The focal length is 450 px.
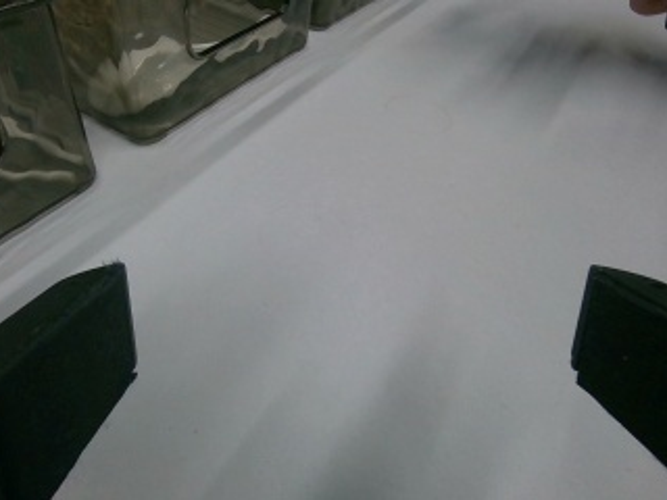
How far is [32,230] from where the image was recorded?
17.4 centimetres

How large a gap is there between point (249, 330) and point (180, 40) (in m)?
0.13

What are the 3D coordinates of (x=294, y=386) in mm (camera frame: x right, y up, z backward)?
(-13, -45, -150)

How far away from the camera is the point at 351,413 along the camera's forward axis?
0.482 ft

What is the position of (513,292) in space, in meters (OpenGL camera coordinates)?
(0.075, -0.018, -0.191)

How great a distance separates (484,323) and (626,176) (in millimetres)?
150

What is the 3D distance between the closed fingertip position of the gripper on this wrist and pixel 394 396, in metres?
0.06

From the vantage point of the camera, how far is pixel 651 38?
1.302 feet

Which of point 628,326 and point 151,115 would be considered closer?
point 628,326

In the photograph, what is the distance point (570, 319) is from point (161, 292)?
0.16m

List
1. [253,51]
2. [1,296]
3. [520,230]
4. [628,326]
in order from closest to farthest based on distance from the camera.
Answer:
[628,326], [1,296], [520,230], [253,51]

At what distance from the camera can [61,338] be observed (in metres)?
0.06

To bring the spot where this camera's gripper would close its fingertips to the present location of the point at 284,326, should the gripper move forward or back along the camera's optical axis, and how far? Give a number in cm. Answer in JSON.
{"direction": "forward", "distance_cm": 5.0}

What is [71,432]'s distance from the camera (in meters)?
0.07

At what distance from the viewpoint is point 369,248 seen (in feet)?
0.64

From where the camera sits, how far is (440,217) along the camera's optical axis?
214 mm

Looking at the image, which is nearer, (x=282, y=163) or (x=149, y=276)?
(x=149, y=276)

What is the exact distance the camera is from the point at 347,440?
141 millimetres

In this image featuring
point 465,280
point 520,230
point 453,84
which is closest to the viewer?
point 465,280

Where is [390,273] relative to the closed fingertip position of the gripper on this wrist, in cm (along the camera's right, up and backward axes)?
(1.9, -0.2, -7.4)

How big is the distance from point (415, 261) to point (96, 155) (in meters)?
0.15

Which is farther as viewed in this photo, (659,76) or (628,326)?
(659,76)

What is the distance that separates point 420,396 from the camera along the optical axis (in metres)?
0.15

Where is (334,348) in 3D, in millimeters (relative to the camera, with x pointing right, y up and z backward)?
(0, -35, -161)

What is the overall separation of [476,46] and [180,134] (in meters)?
0.24

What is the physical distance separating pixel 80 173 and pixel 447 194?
0.549 feet

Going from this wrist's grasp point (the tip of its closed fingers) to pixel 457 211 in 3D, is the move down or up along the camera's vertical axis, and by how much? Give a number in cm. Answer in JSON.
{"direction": "up", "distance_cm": 2.6}
